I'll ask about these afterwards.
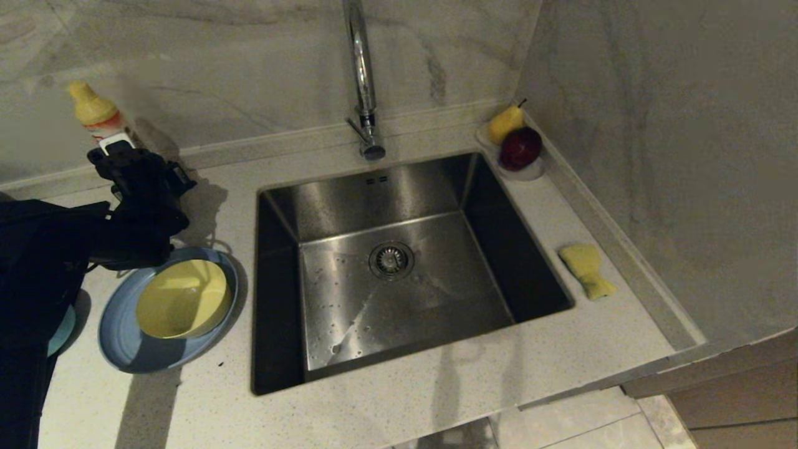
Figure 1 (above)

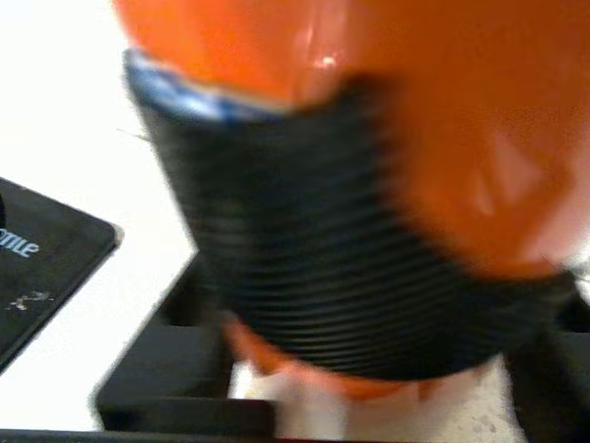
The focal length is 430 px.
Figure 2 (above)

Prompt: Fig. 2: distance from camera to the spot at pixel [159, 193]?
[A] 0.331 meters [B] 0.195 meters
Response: [B]

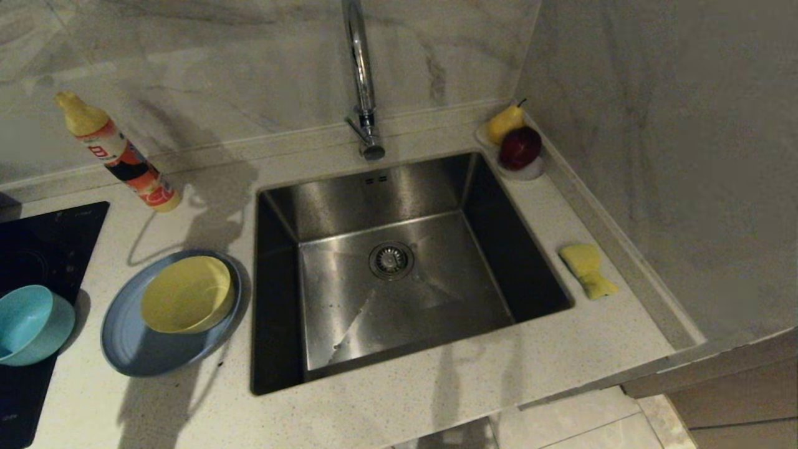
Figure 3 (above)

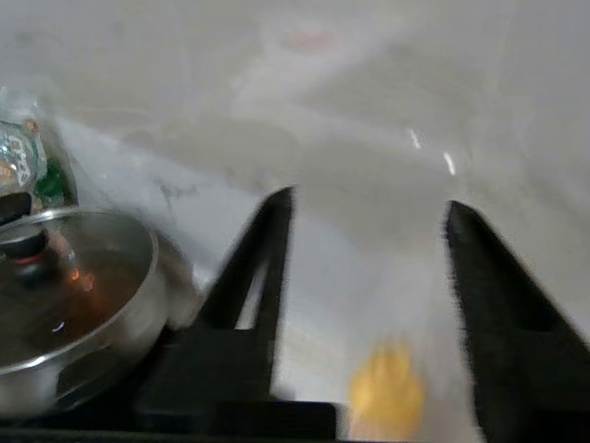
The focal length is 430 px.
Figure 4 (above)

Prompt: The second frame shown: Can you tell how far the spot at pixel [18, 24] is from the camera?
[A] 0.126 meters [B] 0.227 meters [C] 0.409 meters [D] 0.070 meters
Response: [B]

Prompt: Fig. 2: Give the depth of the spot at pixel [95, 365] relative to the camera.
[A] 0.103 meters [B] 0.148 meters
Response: [B]

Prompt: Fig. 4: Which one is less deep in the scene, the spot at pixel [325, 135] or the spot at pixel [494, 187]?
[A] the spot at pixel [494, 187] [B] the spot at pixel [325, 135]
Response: [A]

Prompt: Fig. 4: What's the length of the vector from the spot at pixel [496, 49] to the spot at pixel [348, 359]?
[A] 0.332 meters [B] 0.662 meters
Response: [A]

